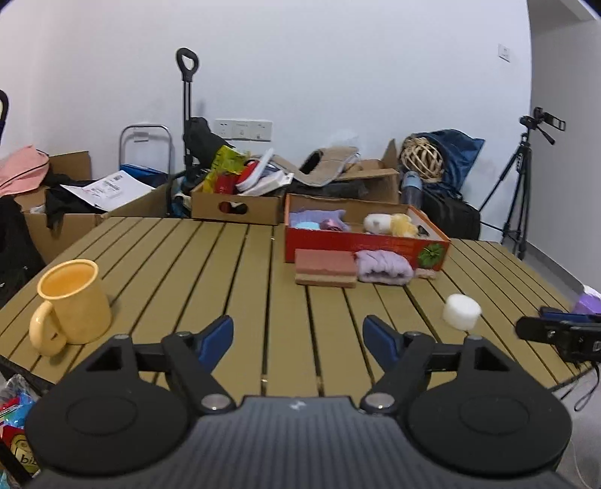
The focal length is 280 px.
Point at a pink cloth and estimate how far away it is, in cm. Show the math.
Pixel: (380, 267)
Edges: (382, 283), (386, 250)
Apparent size = sqrt((386 - 382)**2 + (283 - 250)**2) = 33 px
True size ~ 5.8 cm
Distance = focal length * true size / apparent size = 280 * 5.8 / 33 = 49.2 cm
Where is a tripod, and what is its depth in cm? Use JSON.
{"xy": [522, 157], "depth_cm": 89.8}
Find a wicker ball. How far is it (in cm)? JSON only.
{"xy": [420, 157], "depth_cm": 104.4}
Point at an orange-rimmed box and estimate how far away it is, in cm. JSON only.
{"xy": [426, 253], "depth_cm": 51.2}
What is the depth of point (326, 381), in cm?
28.1
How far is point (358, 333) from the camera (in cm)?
36.0
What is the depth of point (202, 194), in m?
0.641
